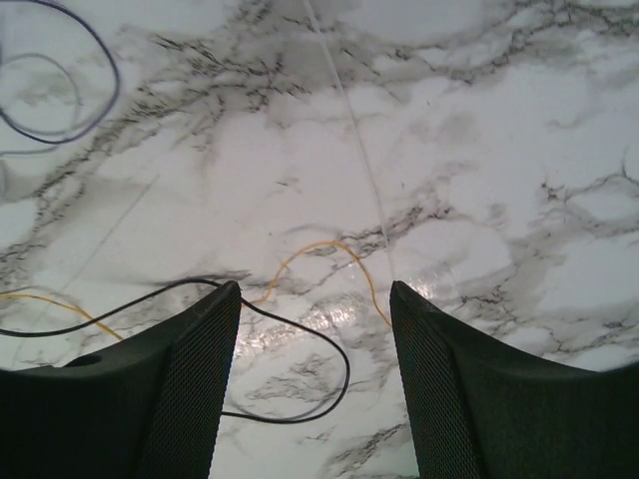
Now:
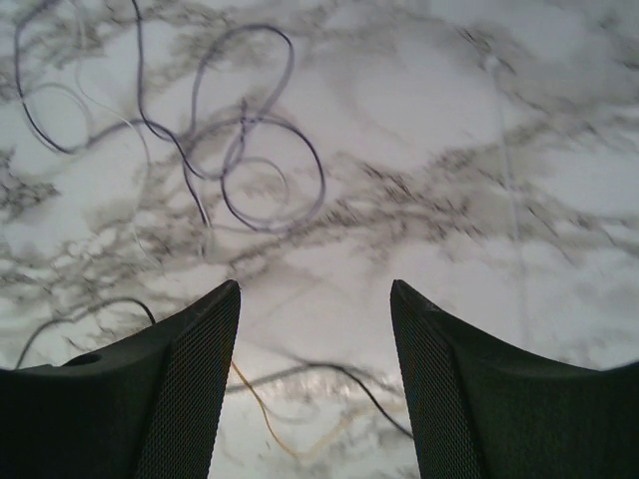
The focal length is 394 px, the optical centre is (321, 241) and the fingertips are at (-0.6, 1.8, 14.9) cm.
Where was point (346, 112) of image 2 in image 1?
out of view
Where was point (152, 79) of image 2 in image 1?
out of view
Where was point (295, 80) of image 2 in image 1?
out of view
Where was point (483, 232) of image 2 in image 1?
[305, 87]
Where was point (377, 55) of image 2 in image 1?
out of view
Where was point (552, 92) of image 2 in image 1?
out of view
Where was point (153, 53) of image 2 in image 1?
out of view
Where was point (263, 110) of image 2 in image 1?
out of view
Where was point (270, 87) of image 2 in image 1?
out of view
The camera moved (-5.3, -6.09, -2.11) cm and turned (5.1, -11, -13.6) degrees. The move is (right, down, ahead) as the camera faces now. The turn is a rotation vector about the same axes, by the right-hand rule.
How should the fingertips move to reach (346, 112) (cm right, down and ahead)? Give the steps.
Match in image 1: out of view, so can't triangulate
Estimated depth ≈ 27.0 cm
Right of the camera = (x - centre x) · depth / focal length = (346 - 321) · 27.0 / 394 = 1.7 cm
Down from the camera = (y - centre y) · depth / focal length = (112 - 241) · 27.0 / 394 = -8.8 cm
Offset = (right, down, depth) - fingertips = (1.7, -8.8, 27.0) - (-0.6, 1.8, 14.9) = (2.3, -10.6, 12.1) cm
Would closing now pinch that exact spot? no
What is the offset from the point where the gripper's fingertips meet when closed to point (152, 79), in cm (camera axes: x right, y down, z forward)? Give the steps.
Match in image 1: out of view, so can't triangulate
Estimated depth ≈ 29.7 cm
Right of the camera ≈ -12.9 cm
Down from the camera ≈ -12.4 cm
Offset = (right, down, depth) - fingertips = (-12.9, -12.4, 29.7) - (-0.6, 1.8, 14.9) = (-12.3, -14.2, 14.8) cm
Would closing now pinch that exact spot? no
